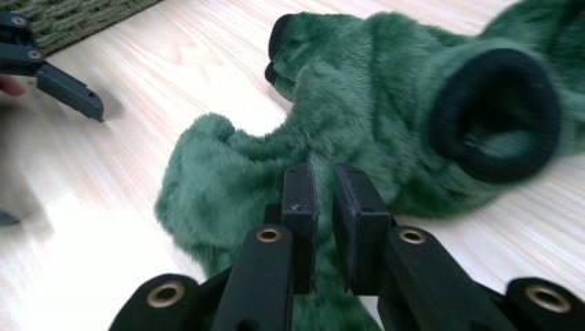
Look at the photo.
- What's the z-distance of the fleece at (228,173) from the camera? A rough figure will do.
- About 122 mm
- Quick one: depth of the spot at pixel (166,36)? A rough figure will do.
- About 259 mm
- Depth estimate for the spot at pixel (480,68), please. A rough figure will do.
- About 108 mm
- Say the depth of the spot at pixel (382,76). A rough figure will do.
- About 152 mm
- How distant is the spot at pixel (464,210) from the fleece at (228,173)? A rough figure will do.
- About 113 mm
